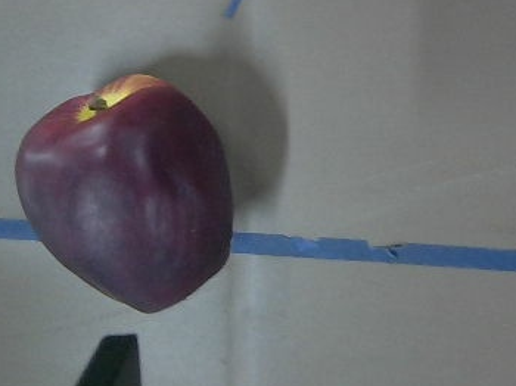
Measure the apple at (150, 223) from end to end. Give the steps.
Actual size ≈ 8.3 cm
Opposite edges: (74, 97), (192, 293)
Size in the image = √((192 - 74)² + (293 - 97)²) = 229 px
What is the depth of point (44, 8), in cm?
28.0
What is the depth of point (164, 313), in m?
0.306
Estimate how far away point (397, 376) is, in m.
0.300
